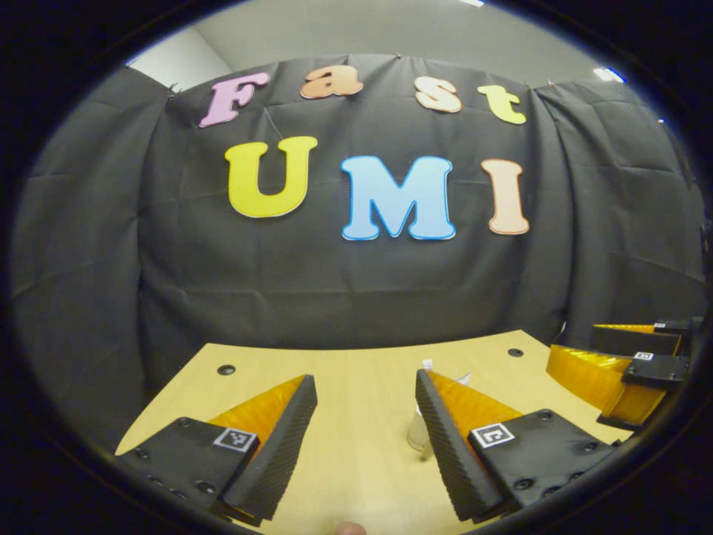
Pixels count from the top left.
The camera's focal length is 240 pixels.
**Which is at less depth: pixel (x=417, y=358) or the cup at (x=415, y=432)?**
the cup at (x=415, y=432)

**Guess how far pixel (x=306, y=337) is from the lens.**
79.4cm.

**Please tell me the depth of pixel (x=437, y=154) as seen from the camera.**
Around 73.3cm.

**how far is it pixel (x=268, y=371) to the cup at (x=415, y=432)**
Estimated: 45.3cm.

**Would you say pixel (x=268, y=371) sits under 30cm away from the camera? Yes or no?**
No

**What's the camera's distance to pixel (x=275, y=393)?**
About 10.5cm.

